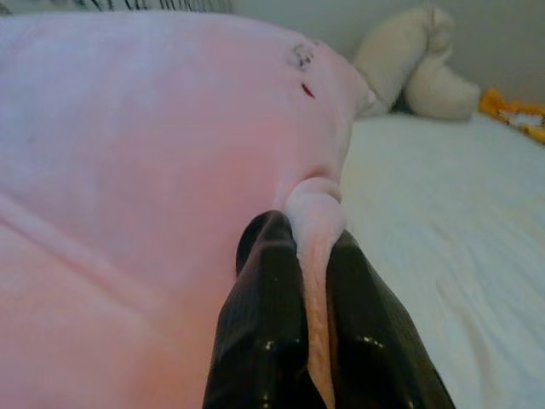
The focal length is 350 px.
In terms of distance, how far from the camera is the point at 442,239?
0.450m

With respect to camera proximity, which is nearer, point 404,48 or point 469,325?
point 469,325

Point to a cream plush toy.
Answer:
(421, 63)

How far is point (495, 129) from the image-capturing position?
887 mm

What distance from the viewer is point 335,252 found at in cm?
7.0

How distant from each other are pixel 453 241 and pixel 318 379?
45.3 centimetres

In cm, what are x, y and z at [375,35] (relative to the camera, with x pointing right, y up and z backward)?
(30.3, 48.6, -100.0)

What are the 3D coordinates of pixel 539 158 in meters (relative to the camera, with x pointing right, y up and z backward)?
(0.593, 0.094, -0.757)

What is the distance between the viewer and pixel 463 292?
0.368 m

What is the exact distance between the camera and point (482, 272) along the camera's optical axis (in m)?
0.397

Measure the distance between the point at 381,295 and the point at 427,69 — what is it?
1078mm

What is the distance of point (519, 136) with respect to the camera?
84.1cm

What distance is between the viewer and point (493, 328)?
325 mm

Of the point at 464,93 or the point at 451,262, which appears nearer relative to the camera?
the point at 451,262

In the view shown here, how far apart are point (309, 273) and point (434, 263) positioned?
395mm

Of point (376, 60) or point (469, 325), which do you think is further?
point (376, 60)

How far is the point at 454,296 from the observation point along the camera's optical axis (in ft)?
1.184

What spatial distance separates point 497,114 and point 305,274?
3.940 feet
